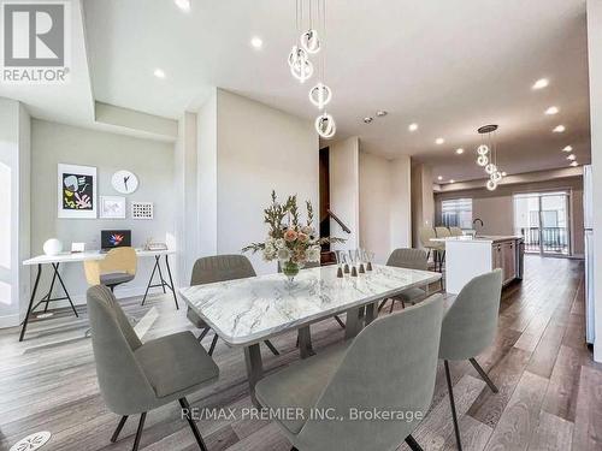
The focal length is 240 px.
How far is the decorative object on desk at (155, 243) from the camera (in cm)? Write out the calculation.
Edges: (144, 243), (167, 249)
Actual size ≈ 38.6 cm
Apparent size = √((167 − 144)² + (249 − 243)²) = 24 px
Depth = focal length × actual size ÷ apparent size = 240 × 38.6 ÷ 24 = 386.0 cm
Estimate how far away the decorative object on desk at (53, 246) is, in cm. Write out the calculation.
Edges: (42, 247), (62, 247)
Actual size ≈ 25.7 cm
Apparent size = 62 − 42 = 20 px
Depth = focal length × actual size ÷ apparent size = 240 × 25.7 ÷ 20 = 308.4 cm
